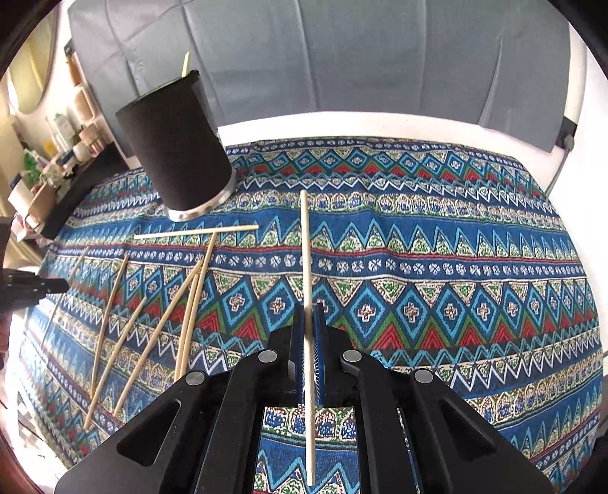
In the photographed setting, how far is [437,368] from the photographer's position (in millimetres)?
137

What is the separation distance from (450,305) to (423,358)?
5.2 centimetres

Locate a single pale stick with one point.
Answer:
[185, 65]

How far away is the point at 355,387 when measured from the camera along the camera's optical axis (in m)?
0.068

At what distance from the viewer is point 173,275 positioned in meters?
0.222

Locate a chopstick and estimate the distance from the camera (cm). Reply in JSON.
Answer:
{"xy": [196, 232], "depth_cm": 25.0}

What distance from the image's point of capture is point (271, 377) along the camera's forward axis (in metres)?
0.073

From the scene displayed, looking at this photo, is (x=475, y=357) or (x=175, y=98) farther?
(x=175, y=98)

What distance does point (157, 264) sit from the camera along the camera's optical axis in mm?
236

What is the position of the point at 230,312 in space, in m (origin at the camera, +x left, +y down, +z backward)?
(0.063, 0.051, -0.190)

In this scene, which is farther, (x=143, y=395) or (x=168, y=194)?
(x=168, y=194)

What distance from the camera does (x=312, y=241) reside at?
0.720ft

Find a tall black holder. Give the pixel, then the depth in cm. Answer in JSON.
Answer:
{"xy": [175, 152], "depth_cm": 20.7}

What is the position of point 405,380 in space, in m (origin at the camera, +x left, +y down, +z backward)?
(-0.036, 0.045, -0.069)

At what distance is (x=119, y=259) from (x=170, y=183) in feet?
0.441

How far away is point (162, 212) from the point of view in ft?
0.965

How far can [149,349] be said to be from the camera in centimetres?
17.3

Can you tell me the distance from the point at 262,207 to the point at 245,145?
176mm

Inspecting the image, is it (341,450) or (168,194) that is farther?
(168,194)

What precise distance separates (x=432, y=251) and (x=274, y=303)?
0.151 m
